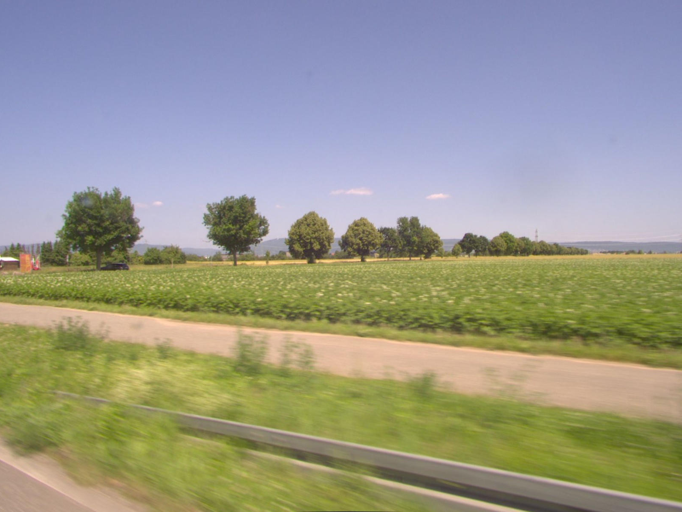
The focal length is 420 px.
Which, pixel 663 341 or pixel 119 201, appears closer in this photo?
pixel 663 341

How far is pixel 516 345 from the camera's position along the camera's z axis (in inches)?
304

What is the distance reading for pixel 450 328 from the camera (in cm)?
1025

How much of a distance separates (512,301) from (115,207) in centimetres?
5968

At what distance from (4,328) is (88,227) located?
52657mm

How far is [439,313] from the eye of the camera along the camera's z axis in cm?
1064

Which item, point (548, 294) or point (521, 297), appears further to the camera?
point (548, 294)

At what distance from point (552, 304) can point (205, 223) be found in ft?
226

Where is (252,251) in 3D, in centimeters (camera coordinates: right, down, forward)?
(-1654, -75, 7849)

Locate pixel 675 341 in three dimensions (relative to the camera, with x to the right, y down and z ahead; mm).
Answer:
(6261, 1542, 7722)

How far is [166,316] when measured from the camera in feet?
42.6

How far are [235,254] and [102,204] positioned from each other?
81.5 feet

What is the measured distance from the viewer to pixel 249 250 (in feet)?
256

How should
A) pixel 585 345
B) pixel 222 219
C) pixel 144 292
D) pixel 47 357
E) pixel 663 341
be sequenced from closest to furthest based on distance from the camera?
1. pixel 47 357
2. pixel 663 341
3. pixel 585 345
4. pixel 144 292
5. pixel 222 219

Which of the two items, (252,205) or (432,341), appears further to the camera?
(252,205)

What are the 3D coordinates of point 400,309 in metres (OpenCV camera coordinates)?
(1.53, 1.32, 10.82)

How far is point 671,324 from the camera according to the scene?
7.93m

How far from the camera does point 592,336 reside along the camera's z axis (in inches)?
332

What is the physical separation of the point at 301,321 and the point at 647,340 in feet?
25.5

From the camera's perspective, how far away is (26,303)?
17694mm

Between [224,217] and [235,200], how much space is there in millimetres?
5950

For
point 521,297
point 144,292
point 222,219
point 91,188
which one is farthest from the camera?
point 222,219

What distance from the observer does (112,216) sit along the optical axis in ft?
186
